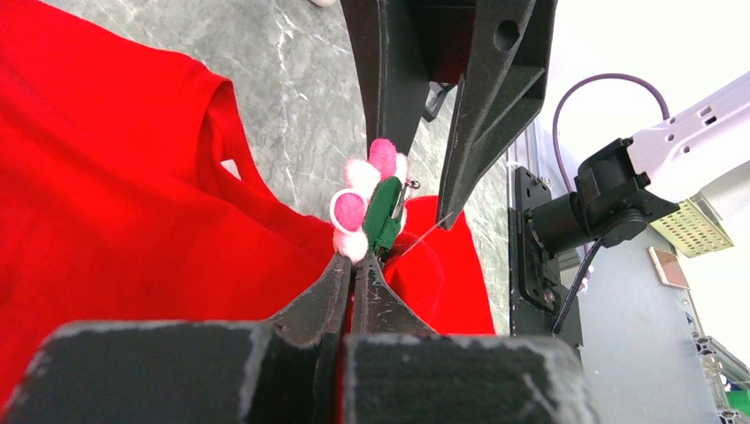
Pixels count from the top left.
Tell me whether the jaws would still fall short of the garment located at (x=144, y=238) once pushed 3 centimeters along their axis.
yep

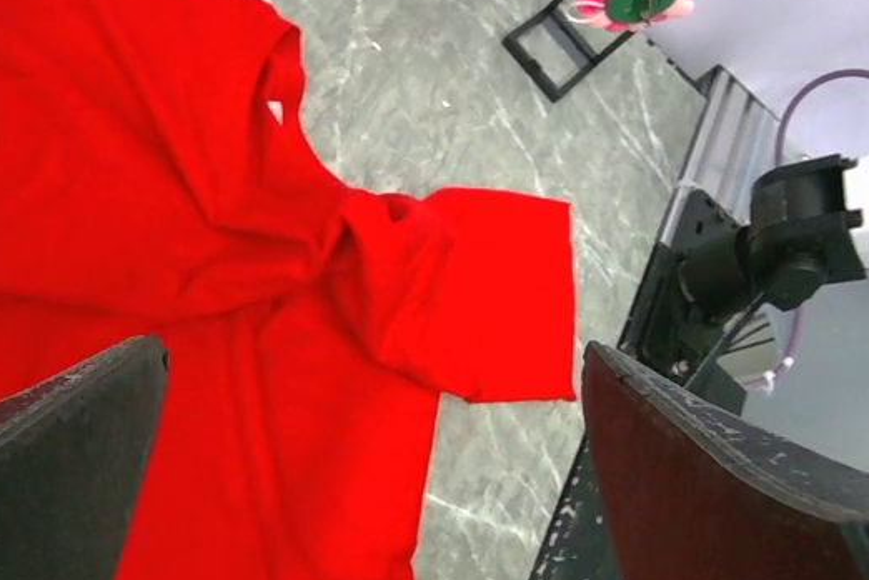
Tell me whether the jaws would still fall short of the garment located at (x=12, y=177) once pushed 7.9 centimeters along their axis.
yep

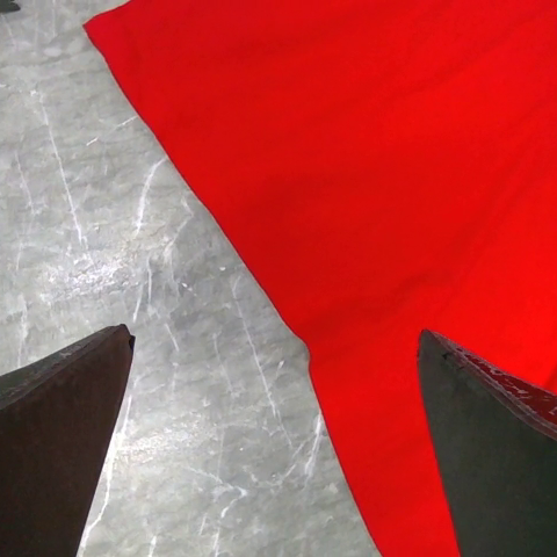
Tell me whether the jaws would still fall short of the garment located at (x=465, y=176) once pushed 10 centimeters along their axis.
yep

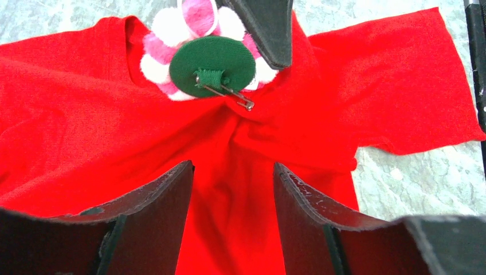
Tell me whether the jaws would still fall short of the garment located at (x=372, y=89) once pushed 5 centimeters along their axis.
yep

